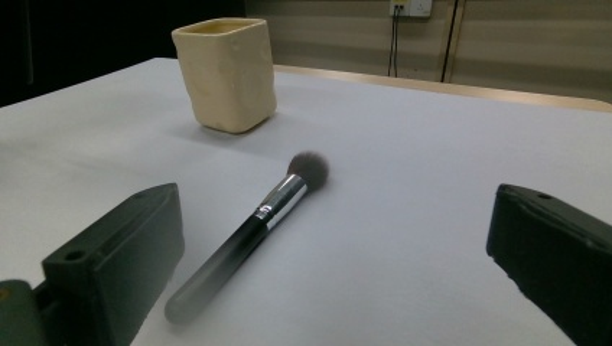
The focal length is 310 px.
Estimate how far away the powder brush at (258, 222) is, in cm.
21.6
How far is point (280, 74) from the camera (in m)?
0.53
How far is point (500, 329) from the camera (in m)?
0.16
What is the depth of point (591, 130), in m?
0.31
